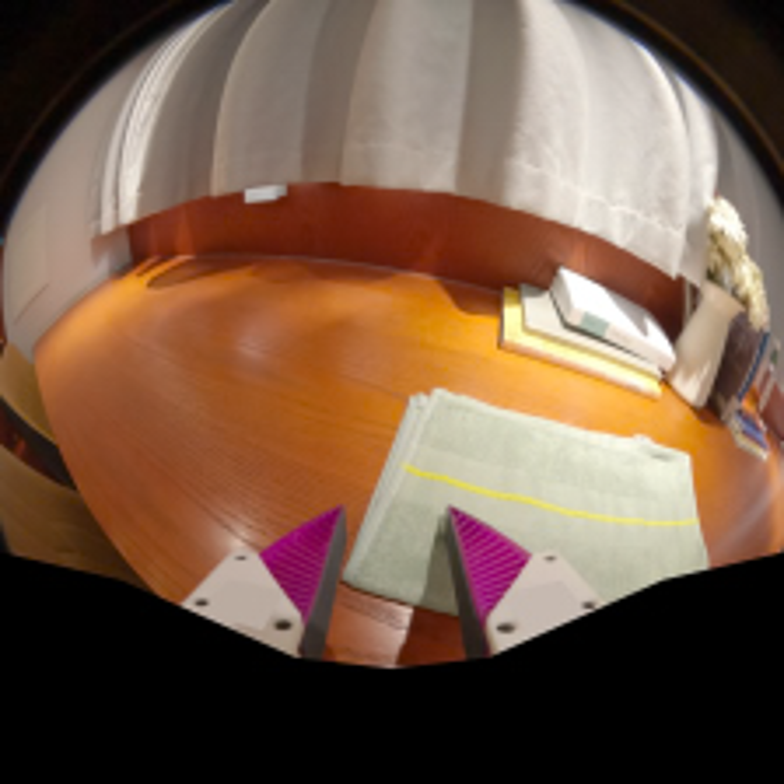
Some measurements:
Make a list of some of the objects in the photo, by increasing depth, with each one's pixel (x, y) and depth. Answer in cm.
- light green towel: [624, 512]; 19.3 cm
- white book: [579, 302]; 36.6 cm
- yellow book: [516, 337]; 37.7 cm

